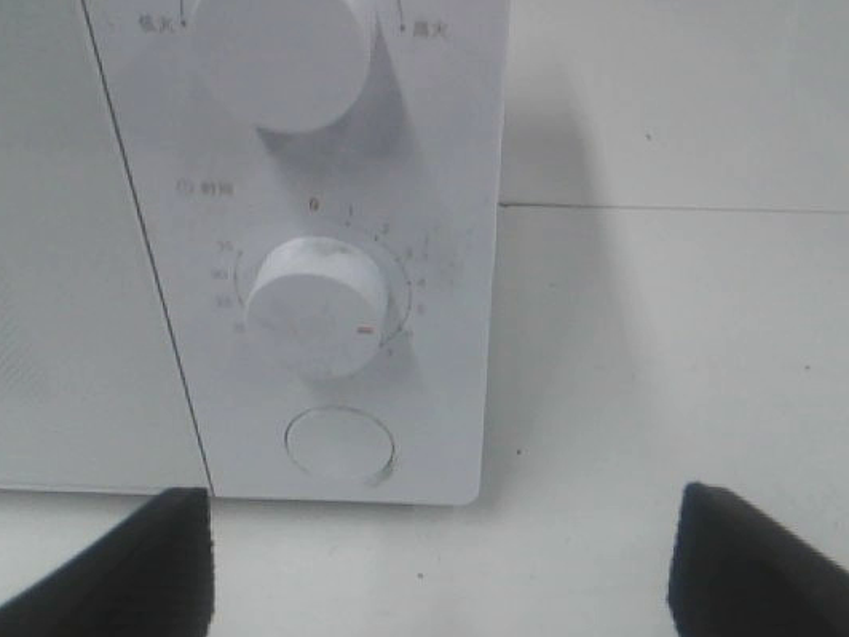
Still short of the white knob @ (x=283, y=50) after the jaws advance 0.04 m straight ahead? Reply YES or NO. YES
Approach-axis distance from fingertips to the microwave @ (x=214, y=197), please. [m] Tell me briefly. Roughly 0.105 m.
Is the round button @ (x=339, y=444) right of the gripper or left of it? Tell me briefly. left
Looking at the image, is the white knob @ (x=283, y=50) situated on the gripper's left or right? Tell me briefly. Left, no doubt.
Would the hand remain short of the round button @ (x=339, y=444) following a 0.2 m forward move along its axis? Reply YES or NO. NO
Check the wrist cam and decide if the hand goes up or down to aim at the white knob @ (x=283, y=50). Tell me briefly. Up, as the camera sees it.
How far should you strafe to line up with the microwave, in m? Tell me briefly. Roughly 0.056 m to the left.
